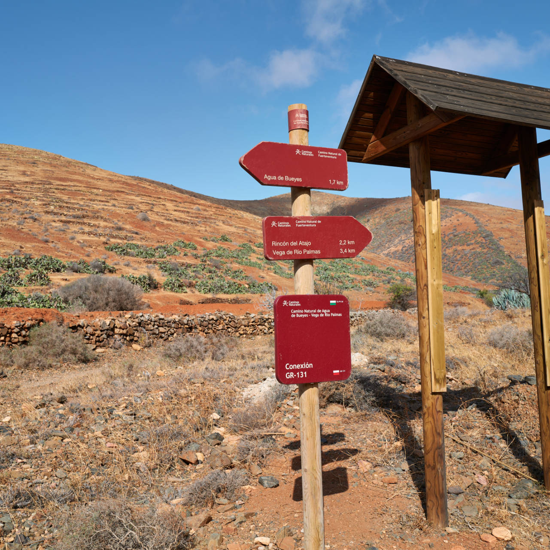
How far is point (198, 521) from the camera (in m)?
3.924
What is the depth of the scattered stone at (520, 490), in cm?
418.4
